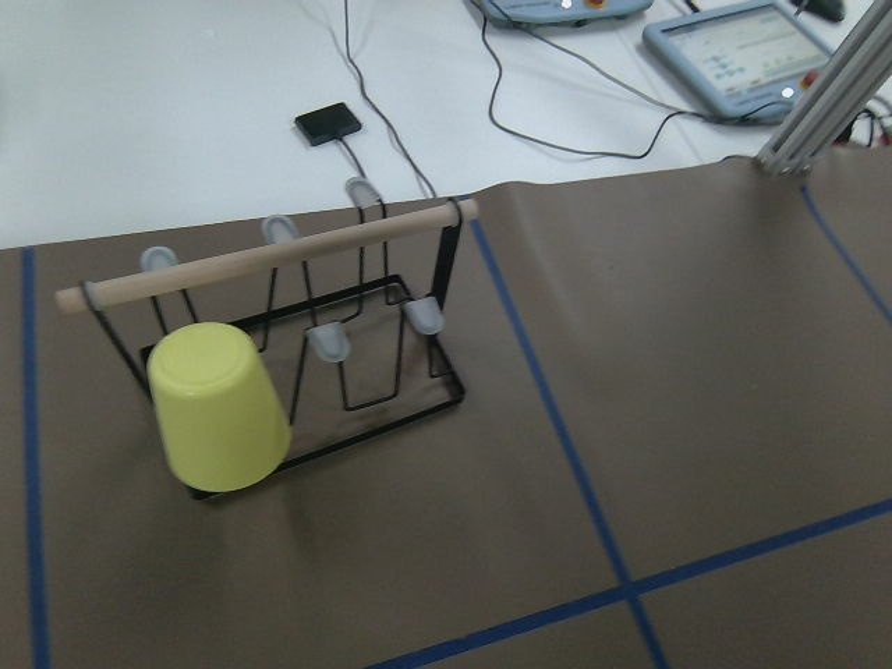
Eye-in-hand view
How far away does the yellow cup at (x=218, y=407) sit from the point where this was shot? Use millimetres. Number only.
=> 354
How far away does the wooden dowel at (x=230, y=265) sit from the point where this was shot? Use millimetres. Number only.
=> 369
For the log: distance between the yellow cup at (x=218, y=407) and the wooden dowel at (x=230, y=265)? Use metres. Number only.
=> 0.08
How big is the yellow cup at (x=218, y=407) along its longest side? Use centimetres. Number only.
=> 11
